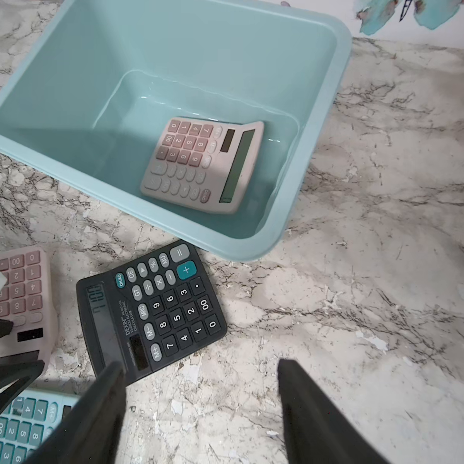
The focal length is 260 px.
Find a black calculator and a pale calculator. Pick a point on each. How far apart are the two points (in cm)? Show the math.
Black calculator: at (150, 310), depth ≈ 29.3 cm
Pale calculator: at (205, 155), depth ≈ 33.5 cm
Difference in the image plane ≈ 18.5 cm
Depth difference = 33.5 − 29.3 = 4.2 cm
Total distance = √(difference in the image plane² + depth difference²) = √(18.5² + 4.2²) = 19.0 cm
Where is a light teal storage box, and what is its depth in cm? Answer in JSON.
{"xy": [125, 65], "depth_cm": 35.1}
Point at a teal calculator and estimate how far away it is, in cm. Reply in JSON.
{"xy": [27, 422], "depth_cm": 27.8}
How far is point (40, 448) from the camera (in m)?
0.06
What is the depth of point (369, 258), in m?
0.30
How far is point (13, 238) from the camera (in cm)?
36.8
